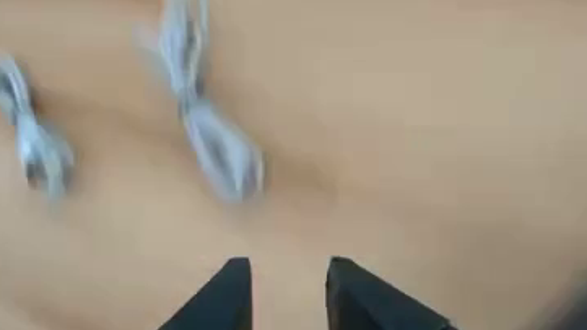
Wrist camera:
Q1. Work out how far the point at 226,210 is from the camera's viewpoint.
A) 595 mm B) 1230 mm C) 287 mm
A1. C)

Q2. Estimate, in the real 3D scene, the distance from the point at 98,306 to the point at 269,246.
A) 113 mm B) 61 mm C) 389 mm D) 210 mm
A2. A)

Q3. In terms of distance to the camera, which is greater: the point at 286,239 or the point at 2,220?
A) the point at 286,239 B) the point at 2,220
A3. B)

Q4. is the point at 4,299 more distant from the lens than the point at 501,163
A) Yes B) No
A4. A)

Q5. What's the depth to the point at 269,246?
A) 55 mm B) 162 mm C) 94 mm D) 277 mm
A5. D)

Q6. The point at 98,306: less than 100 mm from camera?
A) No B) Yes
A6. A)

